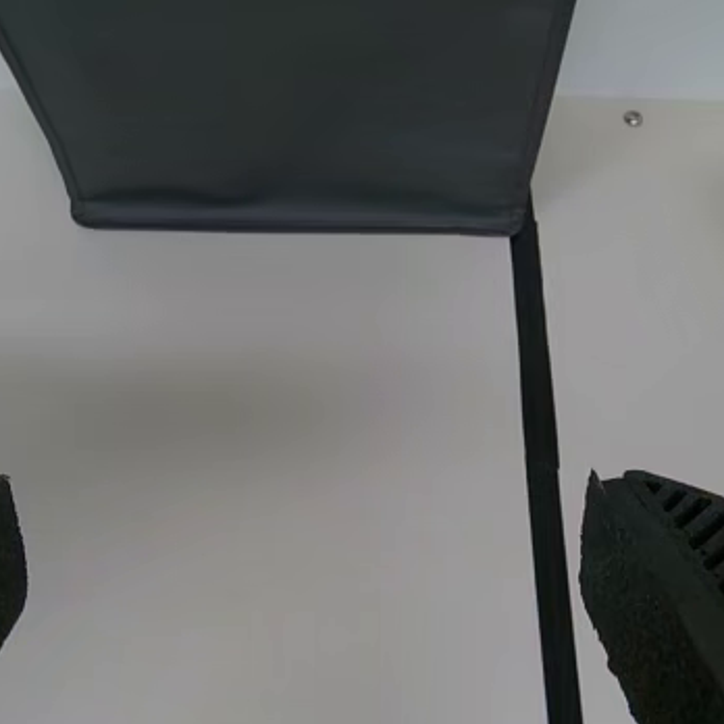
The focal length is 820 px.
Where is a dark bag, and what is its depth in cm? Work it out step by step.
Location: (215, 86)
Edges: (23, 89), (552, 89)
Size in the image = 552 - 23 = 529 px
Physical size: about 29.0 cm
Distance = focal length * physical size / size in the image = 820 * 29.0 / 529 = 45.0 cm
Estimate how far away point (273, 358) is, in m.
0.501
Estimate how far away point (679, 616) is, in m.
0.084
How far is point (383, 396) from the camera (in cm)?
49.1
